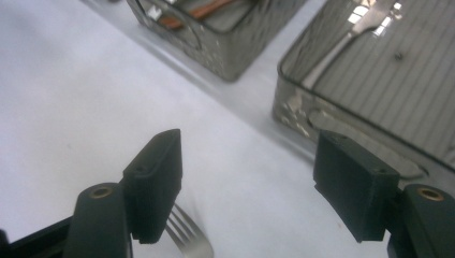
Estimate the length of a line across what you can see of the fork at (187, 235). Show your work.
Actual size ≈ 2.3 cm
Opposite edges: (176, 243), (198, 228)
Apparent size = √((198 - 176)² + (243 - 228)²) = 27 px
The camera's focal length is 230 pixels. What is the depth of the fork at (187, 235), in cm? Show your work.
Depth = focal length · actual size / apparent size = 230 · 2.3 / 27 = 19.6 cm
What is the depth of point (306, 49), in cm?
20.0
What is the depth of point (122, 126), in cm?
24.2
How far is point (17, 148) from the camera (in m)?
0.244
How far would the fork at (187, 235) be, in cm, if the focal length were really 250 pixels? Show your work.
Depth = focal length · actual size / apparent size = 250 · 2.3 / 27 = 21.3 cm
